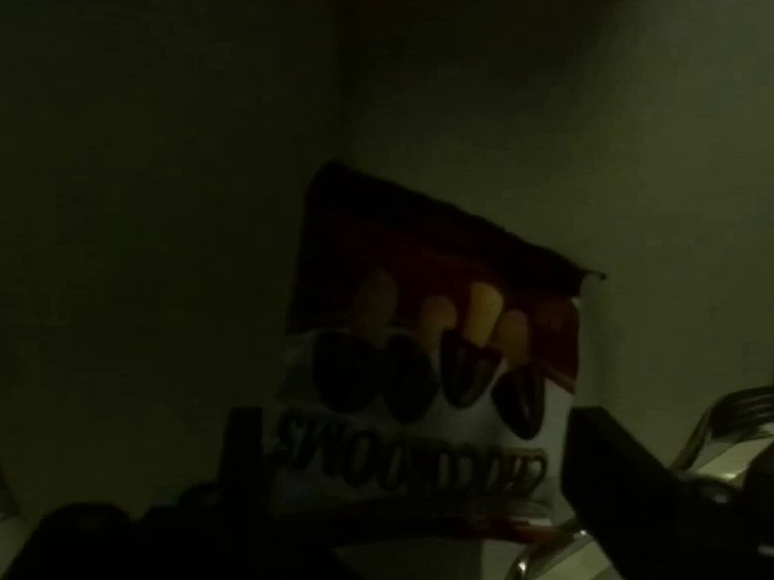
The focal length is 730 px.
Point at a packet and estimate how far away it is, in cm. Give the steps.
Location: (422, 400)
Endpoints: (405, 507), (449, 205)
Span in the image = sqrt((449 - 405)^2 + (507 - 205)^2) = 305 px
True span: about 7.1 cm
Distance = focal length * true span / span in the image = 730 * 7.1 / 305 = 17.0 cm
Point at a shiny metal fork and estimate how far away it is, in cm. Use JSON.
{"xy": [760, 405], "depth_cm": 35.0}
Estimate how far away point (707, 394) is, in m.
0.320
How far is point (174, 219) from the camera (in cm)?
25.5
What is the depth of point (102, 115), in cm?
28.1
